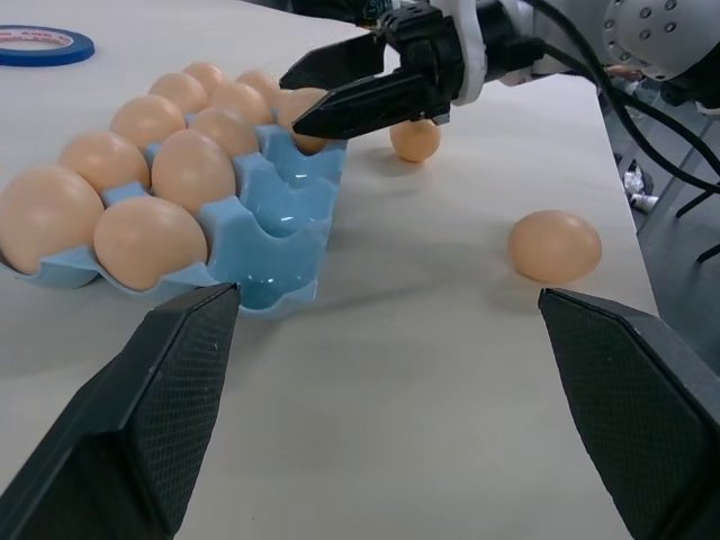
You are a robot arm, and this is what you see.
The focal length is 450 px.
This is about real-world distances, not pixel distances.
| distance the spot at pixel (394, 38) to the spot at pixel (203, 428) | 8.5 in |
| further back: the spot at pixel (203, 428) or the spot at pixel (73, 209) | the spot at pixel (73, 209) |
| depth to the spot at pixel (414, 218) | 10.8 in |
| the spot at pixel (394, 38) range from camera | 9.0 in |
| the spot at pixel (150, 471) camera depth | 2.4 in |
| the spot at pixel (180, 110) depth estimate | 9.4 in |
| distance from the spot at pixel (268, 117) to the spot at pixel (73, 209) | 5.1 in |
